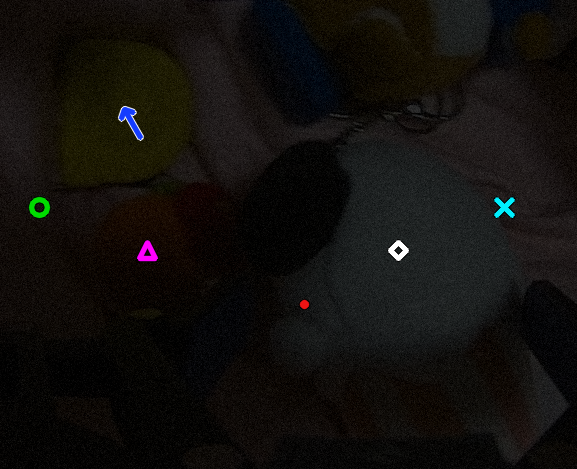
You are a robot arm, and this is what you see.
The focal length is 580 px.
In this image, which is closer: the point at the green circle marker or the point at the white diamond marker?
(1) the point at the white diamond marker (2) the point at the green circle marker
(1)
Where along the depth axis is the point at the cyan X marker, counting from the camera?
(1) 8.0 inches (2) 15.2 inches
(1)
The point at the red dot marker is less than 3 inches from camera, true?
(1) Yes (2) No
(2)
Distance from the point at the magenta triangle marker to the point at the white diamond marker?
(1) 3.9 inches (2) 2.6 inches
(1)
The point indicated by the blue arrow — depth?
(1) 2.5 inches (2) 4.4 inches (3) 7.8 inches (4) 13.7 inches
(3)
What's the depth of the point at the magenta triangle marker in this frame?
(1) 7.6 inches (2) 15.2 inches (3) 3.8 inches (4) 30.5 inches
(1)
